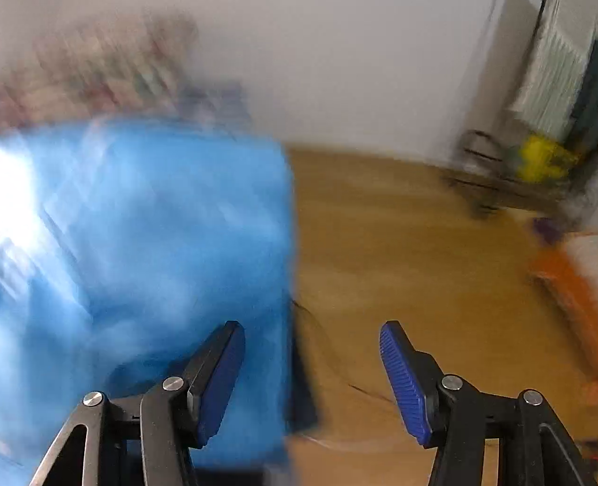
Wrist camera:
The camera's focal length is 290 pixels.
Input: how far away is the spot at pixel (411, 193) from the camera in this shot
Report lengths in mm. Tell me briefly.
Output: The camera sees the spot at pixel (411, 193) at a depth of 1299mm.
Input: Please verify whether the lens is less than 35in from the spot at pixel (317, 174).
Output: No
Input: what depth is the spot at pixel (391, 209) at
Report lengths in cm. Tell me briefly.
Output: In camera coordinates, the spot at pixel (391, 209) has a depth of 115.8cm.
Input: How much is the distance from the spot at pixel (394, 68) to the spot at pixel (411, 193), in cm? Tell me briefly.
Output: Going straight from the spot at pixel (394, 68) to the spot at pixel (411, 193) covers 64.3cm.
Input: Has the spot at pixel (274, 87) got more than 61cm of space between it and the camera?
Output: Yes
